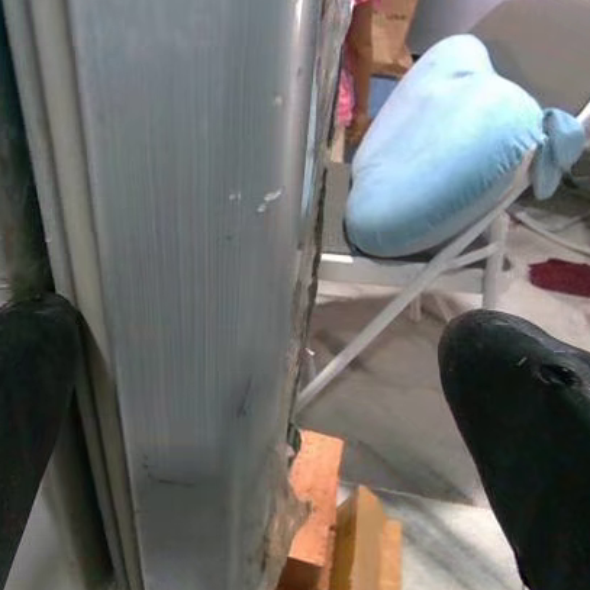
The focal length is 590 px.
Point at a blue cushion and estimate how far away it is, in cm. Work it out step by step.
Pixel: (438, 157)
Endpoints: (378, 255), (518, 85)
Apparent span = sqrt((518 - 378)**2 + (255 - 85)**2) = 220 px
Real span ~ 28.1 cm
Distance = focal length * real span / apparent span = 590 * 28.1 / 220 = 75.4 cm
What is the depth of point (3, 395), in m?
0.069
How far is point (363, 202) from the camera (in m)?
0.846
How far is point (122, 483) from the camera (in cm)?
12.5
